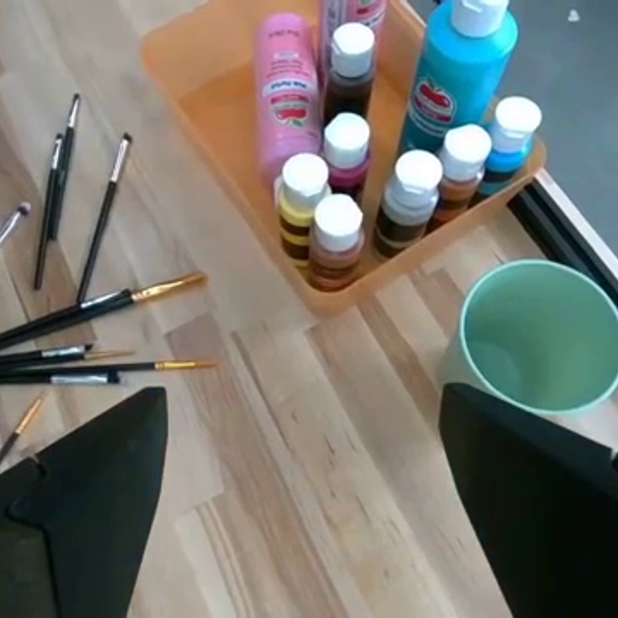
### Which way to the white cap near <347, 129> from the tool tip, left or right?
right

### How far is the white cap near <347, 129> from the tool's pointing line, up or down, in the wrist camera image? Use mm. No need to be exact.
up: 39

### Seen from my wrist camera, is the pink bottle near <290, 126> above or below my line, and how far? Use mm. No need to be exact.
up: 38

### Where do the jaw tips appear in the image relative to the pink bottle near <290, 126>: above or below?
below

